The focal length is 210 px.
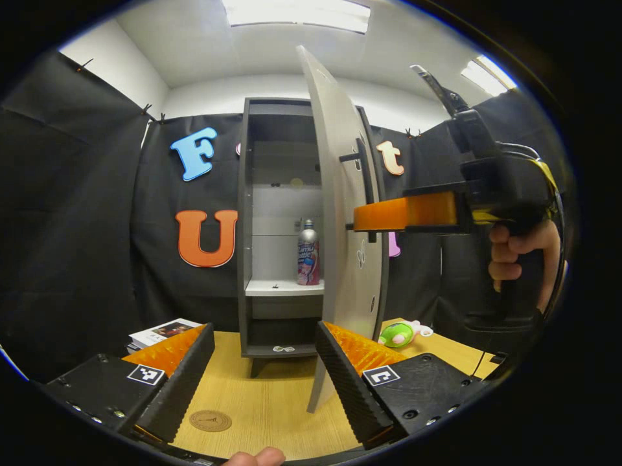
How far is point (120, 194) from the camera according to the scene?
60.1 cm

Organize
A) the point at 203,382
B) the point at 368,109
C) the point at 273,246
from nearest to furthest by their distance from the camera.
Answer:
the point at 203,382 < the point at 273,246 < the point at 368,109

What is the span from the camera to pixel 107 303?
482mm

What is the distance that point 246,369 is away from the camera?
0.49 m

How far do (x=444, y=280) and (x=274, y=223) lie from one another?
1.06 metres

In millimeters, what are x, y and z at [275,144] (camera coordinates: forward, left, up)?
(751, 130, 402)

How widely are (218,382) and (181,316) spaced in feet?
1.59

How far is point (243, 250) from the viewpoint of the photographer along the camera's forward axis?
0.45 metres

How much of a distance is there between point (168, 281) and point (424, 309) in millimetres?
1383

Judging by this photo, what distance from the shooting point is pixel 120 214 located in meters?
0.61

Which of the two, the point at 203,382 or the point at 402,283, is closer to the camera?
the point at 203,382

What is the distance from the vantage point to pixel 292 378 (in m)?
0.46

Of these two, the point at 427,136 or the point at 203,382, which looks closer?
the point at 203,382

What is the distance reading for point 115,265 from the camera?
556 millimetres

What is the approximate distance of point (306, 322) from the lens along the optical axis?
65.2 cm

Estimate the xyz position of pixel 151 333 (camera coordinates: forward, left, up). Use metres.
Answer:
(0.421, 0.468, -0.359)

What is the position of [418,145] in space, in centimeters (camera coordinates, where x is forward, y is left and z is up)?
(118.7, -78.2, 66.8)

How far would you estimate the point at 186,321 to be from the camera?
591 mm

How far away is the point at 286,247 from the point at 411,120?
1.64 meters

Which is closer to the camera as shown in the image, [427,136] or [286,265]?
[286,265]

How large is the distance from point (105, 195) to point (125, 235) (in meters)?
0.22

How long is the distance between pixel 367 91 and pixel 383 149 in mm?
812

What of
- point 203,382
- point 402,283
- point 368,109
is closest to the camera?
point 203,382
